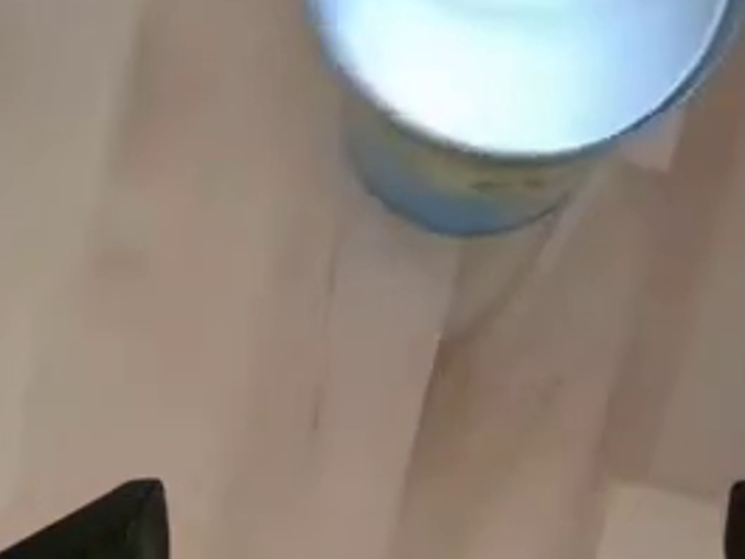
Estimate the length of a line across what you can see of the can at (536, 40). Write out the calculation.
Actual size ~ 5.8 cm
Edge pixels: (321, 40), (729, 40)
Apparent size = 729 - 321 = 408 px
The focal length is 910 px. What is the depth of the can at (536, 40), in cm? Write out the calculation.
Depth = focal length * actual size / apparent size = 910 * 5.8 / 408 = 12.9 cm
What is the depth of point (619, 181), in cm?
22.2
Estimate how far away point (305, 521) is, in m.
0.226
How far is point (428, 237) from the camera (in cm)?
22.3
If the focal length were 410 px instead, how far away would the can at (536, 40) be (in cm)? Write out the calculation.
Depth = focal length * actual size / apparent size = 410 * 5.8 / 408 = 5.8 cm
